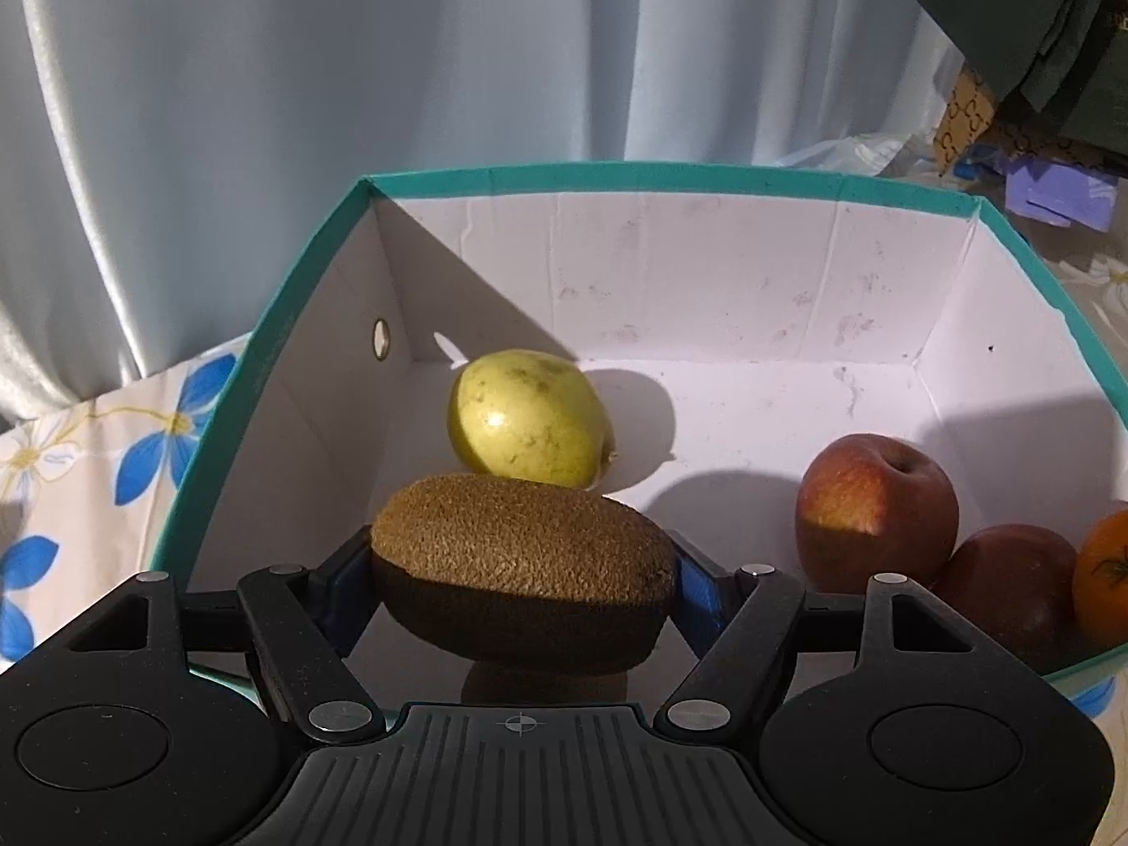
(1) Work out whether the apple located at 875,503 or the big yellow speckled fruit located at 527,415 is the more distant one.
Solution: big yellow speckled fruit
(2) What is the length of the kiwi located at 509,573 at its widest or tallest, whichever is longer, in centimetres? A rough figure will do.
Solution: 6
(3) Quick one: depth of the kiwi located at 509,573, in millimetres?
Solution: 111
